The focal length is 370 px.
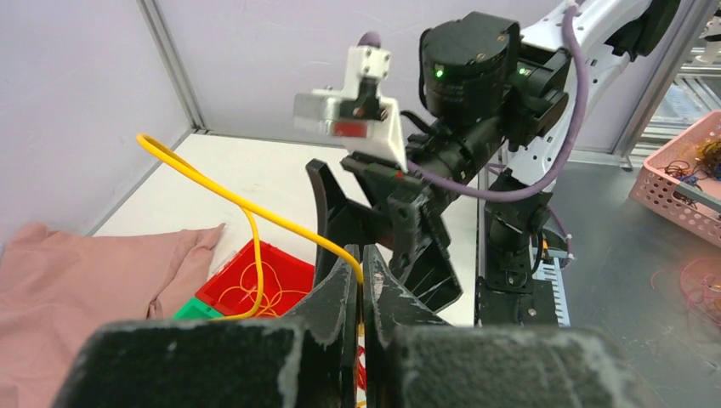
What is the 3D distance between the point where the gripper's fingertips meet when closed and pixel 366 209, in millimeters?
144

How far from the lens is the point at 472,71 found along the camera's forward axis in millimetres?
229

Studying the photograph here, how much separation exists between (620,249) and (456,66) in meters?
0.56

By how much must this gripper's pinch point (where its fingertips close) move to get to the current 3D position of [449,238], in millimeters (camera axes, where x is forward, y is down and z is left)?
(96, 4, -57)

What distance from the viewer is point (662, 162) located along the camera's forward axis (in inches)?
27.28

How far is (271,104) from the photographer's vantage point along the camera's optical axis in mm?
898

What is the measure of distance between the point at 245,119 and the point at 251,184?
0.847ft

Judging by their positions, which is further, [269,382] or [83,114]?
[83,114]

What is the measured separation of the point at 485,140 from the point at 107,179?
76.9 centimetres

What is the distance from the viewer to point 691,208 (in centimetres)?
60.6

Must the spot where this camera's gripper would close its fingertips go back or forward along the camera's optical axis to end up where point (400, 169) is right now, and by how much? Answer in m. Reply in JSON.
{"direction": "forward", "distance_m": 0.087}

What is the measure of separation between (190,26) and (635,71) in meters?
0.91

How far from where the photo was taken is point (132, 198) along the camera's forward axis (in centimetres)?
75.8

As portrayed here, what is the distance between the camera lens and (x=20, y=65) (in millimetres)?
569

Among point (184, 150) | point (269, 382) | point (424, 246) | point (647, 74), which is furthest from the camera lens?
point (184, 150)

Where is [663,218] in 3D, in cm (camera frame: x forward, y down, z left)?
(65.5, 2.5, -53.6)

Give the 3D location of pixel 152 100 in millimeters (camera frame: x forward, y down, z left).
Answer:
(833, -238, 488)

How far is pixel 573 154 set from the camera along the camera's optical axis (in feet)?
2.62

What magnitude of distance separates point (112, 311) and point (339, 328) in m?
0.63

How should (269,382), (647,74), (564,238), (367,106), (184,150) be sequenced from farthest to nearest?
(184,150) → (647,74) → (564,238) → (367,106) → (269,382)

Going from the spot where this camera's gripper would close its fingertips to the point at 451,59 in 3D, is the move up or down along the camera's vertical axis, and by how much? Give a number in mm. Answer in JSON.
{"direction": "up", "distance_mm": 110}

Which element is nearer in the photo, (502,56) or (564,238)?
(502,56)

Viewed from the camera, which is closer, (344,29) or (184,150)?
(344,29)

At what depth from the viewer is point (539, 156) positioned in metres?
0.48

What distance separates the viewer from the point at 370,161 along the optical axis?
0.819 ft

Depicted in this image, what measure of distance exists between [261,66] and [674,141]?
861 mm

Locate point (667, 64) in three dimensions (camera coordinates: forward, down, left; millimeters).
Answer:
(650, -252, -539)
